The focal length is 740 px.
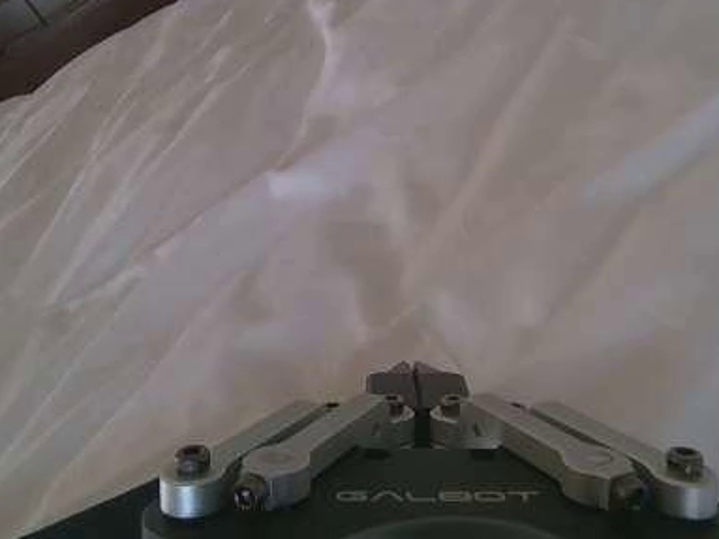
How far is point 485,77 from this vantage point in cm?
38.7

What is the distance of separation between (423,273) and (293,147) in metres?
0.226

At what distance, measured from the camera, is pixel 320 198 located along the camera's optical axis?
0.403m

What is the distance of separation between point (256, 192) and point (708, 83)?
260 millimetres

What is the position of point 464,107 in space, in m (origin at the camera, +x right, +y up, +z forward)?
(0.055, 0.084, 0.378)

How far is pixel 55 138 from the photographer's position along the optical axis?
0.909 m

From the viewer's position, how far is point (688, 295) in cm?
22.5

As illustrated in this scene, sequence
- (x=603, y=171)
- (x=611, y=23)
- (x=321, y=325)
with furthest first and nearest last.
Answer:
(x=611, y=23)
(x=321, y=325)
(x=603, y=171)

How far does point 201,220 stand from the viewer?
463 millimetres

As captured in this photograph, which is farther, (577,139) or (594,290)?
(577,139)

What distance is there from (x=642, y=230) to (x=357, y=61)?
34.1 cm

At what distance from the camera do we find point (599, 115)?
0.312m

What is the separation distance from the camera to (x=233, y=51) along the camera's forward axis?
80.8cm

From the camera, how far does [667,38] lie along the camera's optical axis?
326mm

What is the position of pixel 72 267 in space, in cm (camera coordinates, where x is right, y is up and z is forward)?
(-20.5, 0.2, 53.0)

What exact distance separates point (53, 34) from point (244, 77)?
100.20 inches

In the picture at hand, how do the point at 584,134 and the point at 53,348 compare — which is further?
the point at 53,348

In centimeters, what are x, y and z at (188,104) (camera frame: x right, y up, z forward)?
(-16.2, 15.7, 69.3)

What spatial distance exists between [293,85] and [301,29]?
178 millimetres

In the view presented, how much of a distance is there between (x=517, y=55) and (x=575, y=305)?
183 mm

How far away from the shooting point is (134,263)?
1.559 feet

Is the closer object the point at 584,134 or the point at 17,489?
the point at 584,134

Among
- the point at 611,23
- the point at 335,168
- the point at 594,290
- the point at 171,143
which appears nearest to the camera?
the point at 594,290
